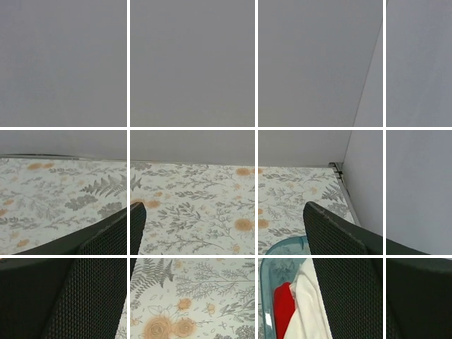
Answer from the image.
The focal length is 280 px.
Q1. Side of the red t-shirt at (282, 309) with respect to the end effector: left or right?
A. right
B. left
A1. A

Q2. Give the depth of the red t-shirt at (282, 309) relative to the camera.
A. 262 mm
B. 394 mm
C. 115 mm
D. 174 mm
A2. B

